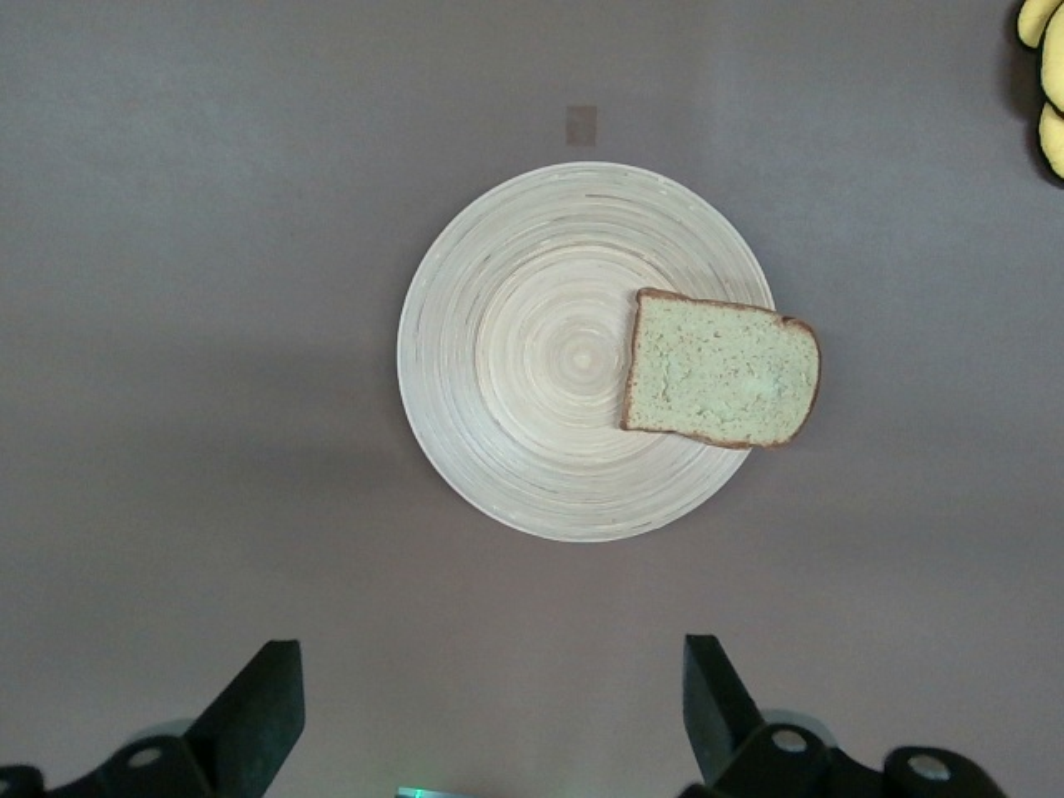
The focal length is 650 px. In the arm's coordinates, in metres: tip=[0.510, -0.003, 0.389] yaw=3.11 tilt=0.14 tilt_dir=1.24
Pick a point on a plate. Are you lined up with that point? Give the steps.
Plate: pixel (532, 349)
Spot straight below the gripper: (544, 377)
Error right in the picture ≈ -0.009 m
Error up in the picture ≈ 0.024 m
Picture right, in the arm's axes = (cos(yaw), sin(yaw)) = (cos(3.11), sin(3.11)) = (-1.000, 0.032)
Picture up, in the arm's axes = (-sin(yaw), cos(yaw)) = (-0.032, -1.000)
Move = error right × picture right + error up × picture up = -0.009 × (-1.000, 0.032) + 0.024 × (-0.032, -1.000) = (0.008, -0.024) m
Goal = tip + move = (0.510, -0.003) + (0.008, -0.024) = (0.518, -0.027) m
Distance to move = √(0.008² + (-0.024)²) = 0.025 m
Lined up (within 0.02 m)? 0.025 ≥ 0.02, so no
